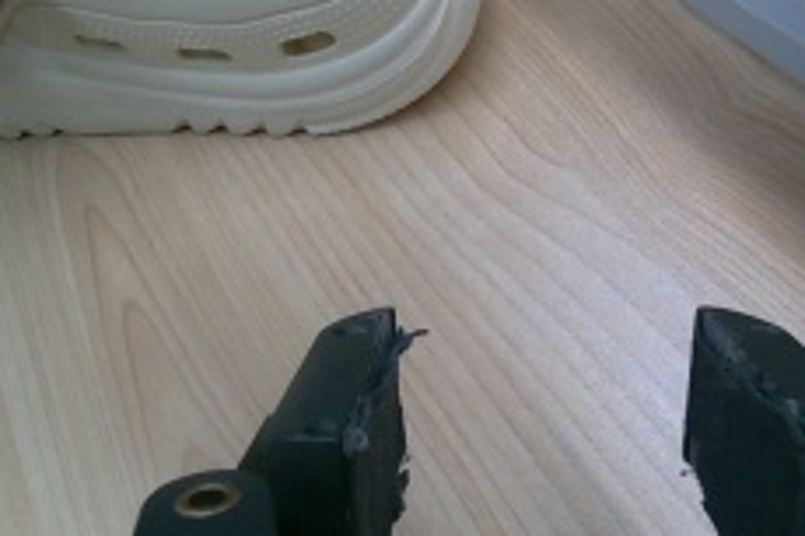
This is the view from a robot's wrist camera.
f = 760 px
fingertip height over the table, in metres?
The drop is 0.071 meters.
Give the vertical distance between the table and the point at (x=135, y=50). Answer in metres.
It's 0.037 meters up.
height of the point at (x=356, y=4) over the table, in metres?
It's 0.039 meters up.
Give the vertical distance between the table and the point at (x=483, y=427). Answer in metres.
Its height is 0.000 meters.
